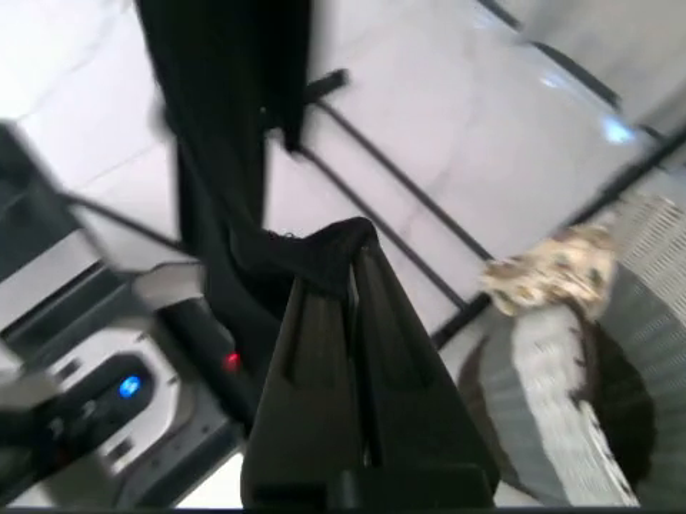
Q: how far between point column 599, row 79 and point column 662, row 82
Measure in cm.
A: ~18.3 cm
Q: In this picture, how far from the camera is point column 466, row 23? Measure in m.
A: Roughly 1.529 m from the viewpoint.
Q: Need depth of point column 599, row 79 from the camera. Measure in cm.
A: 144.6 cm.
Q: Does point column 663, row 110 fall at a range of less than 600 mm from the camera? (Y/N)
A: N
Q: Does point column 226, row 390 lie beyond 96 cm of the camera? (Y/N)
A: N
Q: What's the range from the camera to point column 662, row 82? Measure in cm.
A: It's roughly 129.6 cm from the lens.
